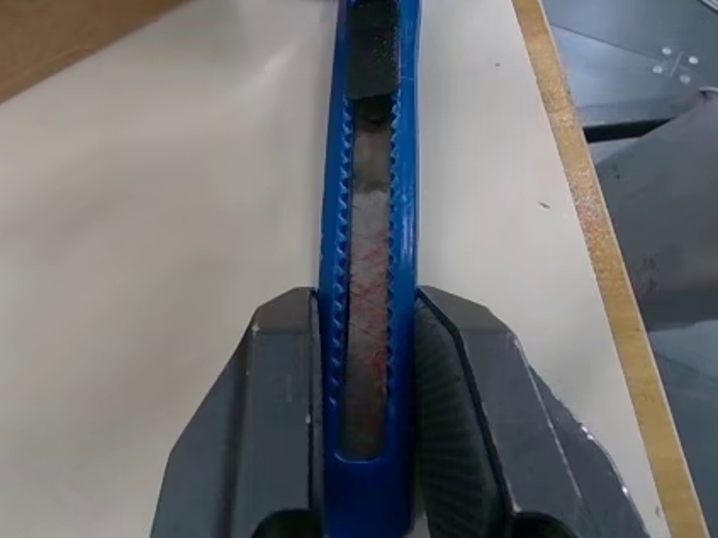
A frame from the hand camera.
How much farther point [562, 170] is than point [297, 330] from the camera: 2in.
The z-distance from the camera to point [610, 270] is 5in.
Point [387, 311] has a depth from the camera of 4in.
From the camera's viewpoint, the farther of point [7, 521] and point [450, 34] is point [450, 34].
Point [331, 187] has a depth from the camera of 4in.
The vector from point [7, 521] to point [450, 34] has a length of 5in.
